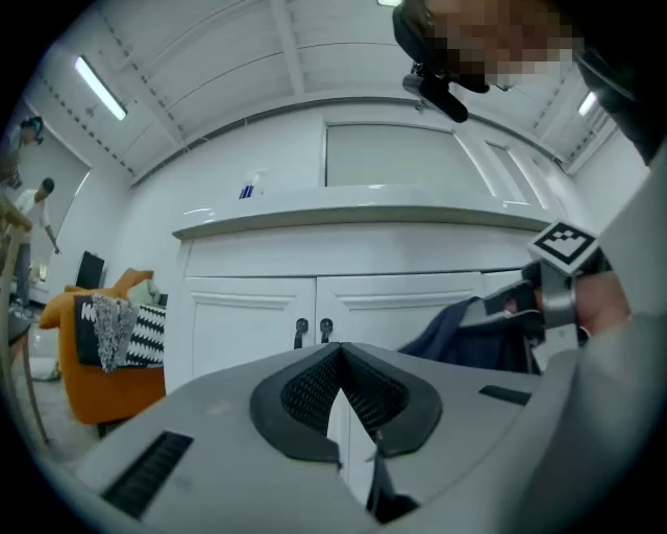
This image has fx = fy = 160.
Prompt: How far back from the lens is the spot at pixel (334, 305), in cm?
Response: 23 centimeters

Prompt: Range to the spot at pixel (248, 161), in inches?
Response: 45 inches

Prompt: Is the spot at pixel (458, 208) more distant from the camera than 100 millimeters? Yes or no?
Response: yes

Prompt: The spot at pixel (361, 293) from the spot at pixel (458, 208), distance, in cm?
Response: 22 centimeters

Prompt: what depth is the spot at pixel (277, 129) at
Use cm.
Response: 127 centimeters

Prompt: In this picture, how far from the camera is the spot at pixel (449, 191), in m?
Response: 0.23 meters

